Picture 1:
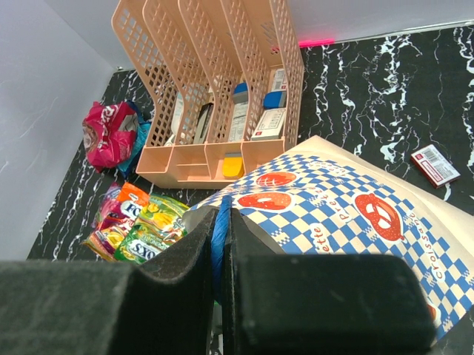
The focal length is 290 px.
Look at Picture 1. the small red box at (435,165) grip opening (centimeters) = 4
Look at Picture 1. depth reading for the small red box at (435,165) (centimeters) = 48
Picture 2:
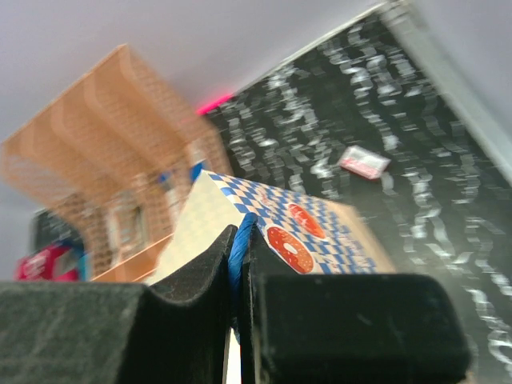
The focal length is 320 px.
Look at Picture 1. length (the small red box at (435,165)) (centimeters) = 7
